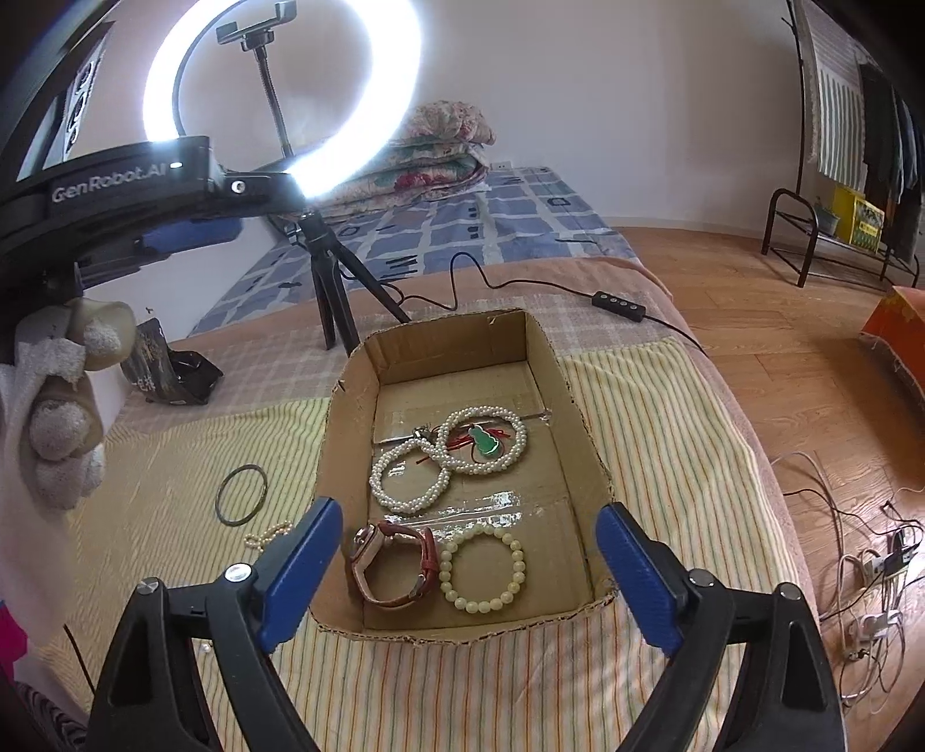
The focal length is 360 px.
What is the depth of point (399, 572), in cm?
22.1
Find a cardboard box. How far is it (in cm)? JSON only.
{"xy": [409, 374], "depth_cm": 35.6}
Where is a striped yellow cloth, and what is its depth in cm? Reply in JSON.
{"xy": [573, 682], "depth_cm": 15.7}
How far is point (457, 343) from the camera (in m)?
0.340
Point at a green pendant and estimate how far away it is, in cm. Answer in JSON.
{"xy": [489, 448], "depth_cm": 28.2}
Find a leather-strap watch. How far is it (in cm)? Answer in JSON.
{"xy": [370, 539], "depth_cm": 21.8}
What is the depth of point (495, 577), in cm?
21.1
